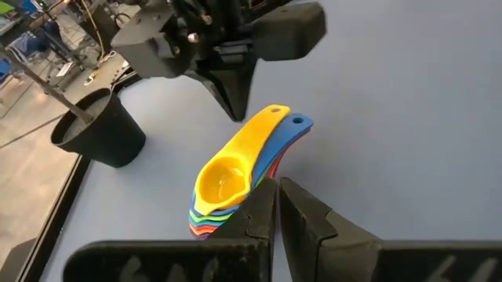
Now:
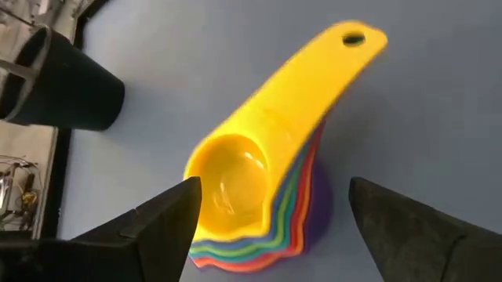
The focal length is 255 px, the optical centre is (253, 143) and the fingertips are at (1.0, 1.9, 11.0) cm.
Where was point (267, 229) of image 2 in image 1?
[248, 191]
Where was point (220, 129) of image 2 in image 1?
[217, 155]
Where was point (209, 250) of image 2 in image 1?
[208, 218]
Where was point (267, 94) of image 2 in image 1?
[240, 134]
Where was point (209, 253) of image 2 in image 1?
[208, 220]
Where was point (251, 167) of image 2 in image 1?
[234, 175]
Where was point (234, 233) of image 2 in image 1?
[229, 198]
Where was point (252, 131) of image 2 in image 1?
[235, 152]
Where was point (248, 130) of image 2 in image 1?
[232, 152]
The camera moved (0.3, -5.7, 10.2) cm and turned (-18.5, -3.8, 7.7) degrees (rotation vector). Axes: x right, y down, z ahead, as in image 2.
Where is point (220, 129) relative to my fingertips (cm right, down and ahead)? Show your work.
In image 1: (217, 155)
Lens distortion: small
Corrected for the turn = (217, 155) rotated by (18.5, 3.8, -7.7) degrees = (230, 75)
Parallax in y = 75 - 129 = -54 px
Pixels from centre = 75 - 143 = -68 px
Depth = (focal length * move down - pixels from centre * move ahead) / parallax = (255 * (-5.7) - (-68) * 10.2) / (-54) = (-1453.5 - (-693.6)) / (-54) = -759.9 / (-54) = 14.1 cm
Right of the camera = (x - centre x) * depth / focal length = (220 - 253) * 14.1 / 255 = -1.8 cm
Down from the camera = (y - centre y) * depth / focal length = (129 - 143) * 14.1 / 255 = -0.8 cm
From the fingertips = (right, down, depth) - fingertips = (-1.8, -0.8, 14.1) - (1.0, 1.9, 11.0) = (-2.8, -2.7, 3.1) cm
Between the fingers? no
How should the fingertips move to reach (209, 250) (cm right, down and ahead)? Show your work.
In image 1: (208, 218)
Lens distortion: small
Corrected for the turn = (208, 218) rotated by (18.5, 3.8, -7.7) degrees = (231, 137)
Parallax in y = 137 - 250 = -113 px
Pixels from centre = 137 - 143 = -6 px
Depth = (focal length * move down - pixels from centre * move ahead) / parallax = (255 * (-5.7) - (-6) * 10.2) / (-113) = (-1453.5 - (-61.2)) / (-113) = -1392.3 / (-113) = 12.3 cm
Right of the camera = (x - centre x) * depth / focal length = (209 - 253) * 12.3 / 255 = -2.1 cm
Down from the camera = (y - centre y) * depth / focal length = (250 - 143) * 12.3 / 255 = 5.2 cm
From the fingertips = (right, down, depth) - fingertips = (-2.1, 5.2, 12.3) - (1.0, 1.9, 11.0) = (-3.1, 3.3, 1.3) cm
Between the fingers? no
